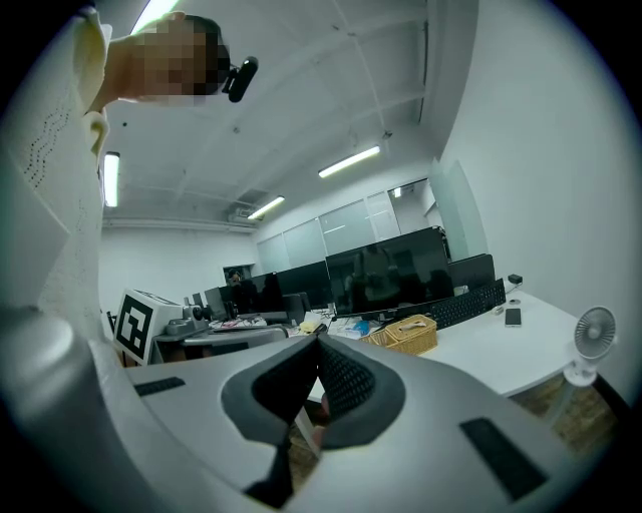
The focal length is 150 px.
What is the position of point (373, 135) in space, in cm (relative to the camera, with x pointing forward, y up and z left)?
(256.0, 256.9, -111.0)

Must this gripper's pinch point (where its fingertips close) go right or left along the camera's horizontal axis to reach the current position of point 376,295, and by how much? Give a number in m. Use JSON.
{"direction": "right", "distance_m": 0.294}

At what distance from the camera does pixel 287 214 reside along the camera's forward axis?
3939 mm

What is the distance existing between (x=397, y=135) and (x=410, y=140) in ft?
1.020

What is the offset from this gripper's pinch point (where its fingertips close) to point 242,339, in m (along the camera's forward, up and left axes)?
(0.019, -0.025, 0.068)

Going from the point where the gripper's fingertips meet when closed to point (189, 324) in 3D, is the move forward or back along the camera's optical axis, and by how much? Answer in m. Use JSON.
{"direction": "forward", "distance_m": 0.025}

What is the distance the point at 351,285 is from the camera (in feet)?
2.626

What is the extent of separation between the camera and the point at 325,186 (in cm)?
341.5

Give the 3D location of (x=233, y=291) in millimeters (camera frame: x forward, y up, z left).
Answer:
(1330, -321, 848)

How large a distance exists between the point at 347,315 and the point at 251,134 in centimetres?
298.5

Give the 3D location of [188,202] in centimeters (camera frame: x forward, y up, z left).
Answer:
(285.4, 134.5, 322.3)

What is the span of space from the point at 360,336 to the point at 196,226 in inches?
166.53

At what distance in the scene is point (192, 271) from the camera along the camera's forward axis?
2.996 meters

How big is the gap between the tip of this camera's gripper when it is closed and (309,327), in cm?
94.2

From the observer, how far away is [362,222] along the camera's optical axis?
10.417 feet

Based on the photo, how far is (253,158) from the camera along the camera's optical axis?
2566 mm

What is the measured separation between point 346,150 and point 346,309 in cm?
333.0

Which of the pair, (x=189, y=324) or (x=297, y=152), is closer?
(x=189, y=324)

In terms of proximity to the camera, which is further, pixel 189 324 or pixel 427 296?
pixel 427 296

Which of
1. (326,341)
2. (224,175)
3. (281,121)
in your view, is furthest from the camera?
(224,175)

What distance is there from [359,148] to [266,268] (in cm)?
397.7

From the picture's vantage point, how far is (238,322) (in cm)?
138.8

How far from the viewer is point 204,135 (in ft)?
5.195

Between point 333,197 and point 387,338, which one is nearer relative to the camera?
point 387,338

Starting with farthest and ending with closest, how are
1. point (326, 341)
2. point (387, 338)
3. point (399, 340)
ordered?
1. point (387, 338)
2. point (399, 340)
3. point (326, 341)

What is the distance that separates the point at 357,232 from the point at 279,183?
2.358 m

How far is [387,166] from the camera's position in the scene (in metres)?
2.791
